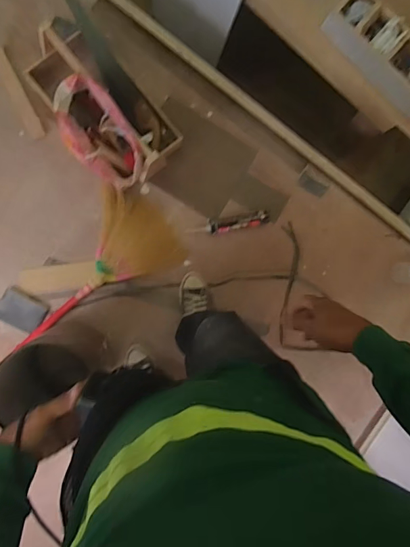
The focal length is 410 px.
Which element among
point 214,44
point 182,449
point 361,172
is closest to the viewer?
point 182,449

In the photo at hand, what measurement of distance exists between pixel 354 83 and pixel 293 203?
1.437 feet

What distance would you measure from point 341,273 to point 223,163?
591mm

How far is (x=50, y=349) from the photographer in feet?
4.48

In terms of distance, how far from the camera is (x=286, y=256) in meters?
1.49

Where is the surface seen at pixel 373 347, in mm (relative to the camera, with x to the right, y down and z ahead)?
(221, 97, 543)

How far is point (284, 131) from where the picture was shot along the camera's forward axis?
1.46 meters

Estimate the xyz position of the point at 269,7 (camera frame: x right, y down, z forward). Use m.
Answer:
(0.214, -0.878, 1.366)

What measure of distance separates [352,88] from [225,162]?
493 mm

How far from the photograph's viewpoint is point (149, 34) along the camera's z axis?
54.86 inches

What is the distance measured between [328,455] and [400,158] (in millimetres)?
1819

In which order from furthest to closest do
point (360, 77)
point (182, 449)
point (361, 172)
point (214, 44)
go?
point (361, 172), point (214, 44), point (360, 77), point (182, 449)

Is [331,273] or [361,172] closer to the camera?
[331,273]

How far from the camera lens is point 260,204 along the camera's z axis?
1503mm

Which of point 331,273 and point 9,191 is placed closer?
point 9,191

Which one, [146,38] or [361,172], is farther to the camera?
[361,172]

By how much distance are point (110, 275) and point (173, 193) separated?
14.27 inches

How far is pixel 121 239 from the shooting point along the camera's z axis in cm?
140.9

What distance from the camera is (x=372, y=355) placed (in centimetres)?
54.2

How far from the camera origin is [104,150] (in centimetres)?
130.6

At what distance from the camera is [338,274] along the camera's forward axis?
1.53 meters

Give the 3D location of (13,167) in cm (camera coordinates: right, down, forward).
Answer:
(-64.0, -35.4, 137.9)

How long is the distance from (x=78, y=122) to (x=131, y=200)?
0.961 ft
